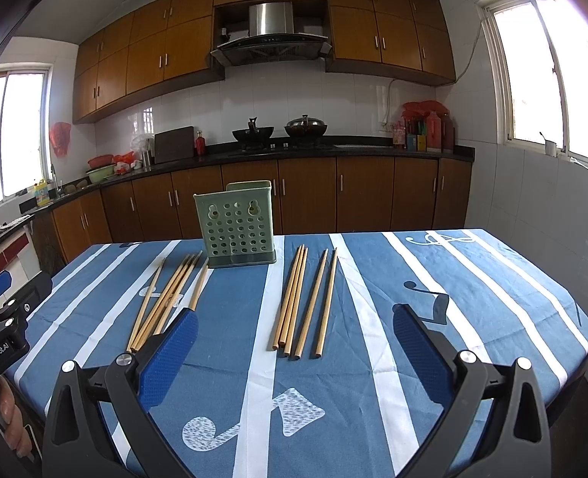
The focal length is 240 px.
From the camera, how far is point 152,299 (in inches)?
13.09

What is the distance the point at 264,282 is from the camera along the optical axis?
379mm

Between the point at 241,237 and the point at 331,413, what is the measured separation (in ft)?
1.031

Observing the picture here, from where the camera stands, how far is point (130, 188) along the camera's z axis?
1.460 meters

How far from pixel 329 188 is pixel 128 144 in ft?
6.785

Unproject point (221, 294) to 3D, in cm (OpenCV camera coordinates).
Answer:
(-11.5, 8.7, 35.1)

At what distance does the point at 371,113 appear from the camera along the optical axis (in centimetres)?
180.5

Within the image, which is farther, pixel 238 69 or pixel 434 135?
pixel 238 69

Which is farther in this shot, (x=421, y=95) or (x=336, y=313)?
(x=421, y=95)

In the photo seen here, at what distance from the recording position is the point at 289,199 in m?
1.544

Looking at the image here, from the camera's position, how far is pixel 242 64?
5.235 ft

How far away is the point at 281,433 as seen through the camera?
154 millimetres

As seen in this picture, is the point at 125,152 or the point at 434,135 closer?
the point at 434,135

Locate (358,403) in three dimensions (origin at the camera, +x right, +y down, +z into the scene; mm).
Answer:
(61, 156, 177)

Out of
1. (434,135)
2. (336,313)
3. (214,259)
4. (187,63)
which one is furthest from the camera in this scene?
(434,135)

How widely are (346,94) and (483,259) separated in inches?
73.83

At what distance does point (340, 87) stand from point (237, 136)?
100.7 cm

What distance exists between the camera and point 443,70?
129.2 cm

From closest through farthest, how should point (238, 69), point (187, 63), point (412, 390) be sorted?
point (412, 390), point (187, 63), point (238, 69)

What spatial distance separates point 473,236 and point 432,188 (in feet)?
3.907

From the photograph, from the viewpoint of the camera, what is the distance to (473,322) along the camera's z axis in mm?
244

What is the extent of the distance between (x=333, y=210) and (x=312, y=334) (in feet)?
4.493

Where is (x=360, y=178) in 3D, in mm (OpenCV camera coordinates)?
(441, -406, 1490)
